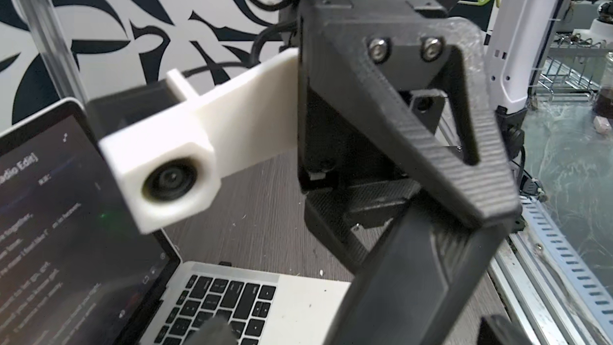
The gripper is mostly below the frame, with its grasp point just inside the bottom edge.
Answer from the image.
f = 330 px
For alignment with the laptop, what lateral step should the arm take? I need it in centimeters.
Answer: 24.0 cm to the left.
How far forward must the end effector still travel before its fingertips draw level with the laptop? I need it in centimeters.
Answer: 11.0 cm.
